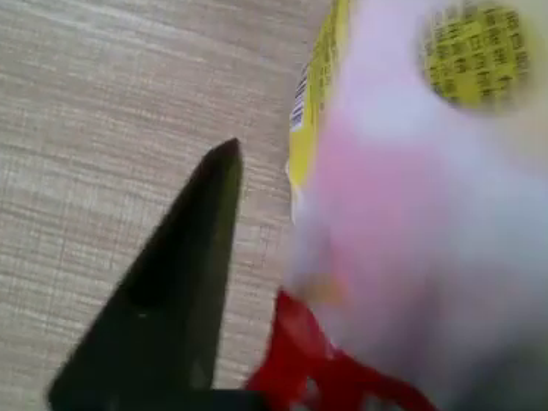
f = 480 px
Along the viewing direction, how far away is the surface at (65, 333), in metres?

about 0.203 metres

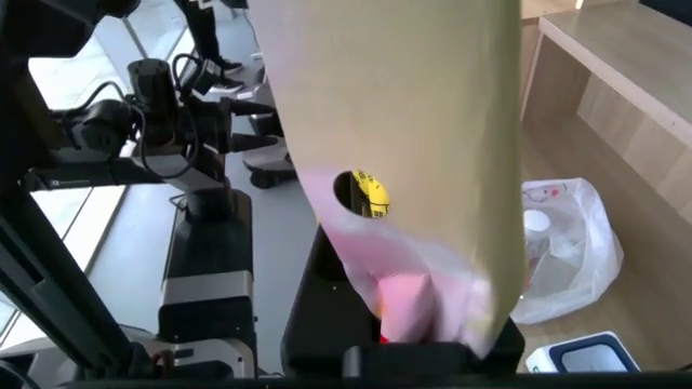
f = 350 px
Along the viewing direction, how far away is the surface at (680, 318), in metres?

about 0.503 metres

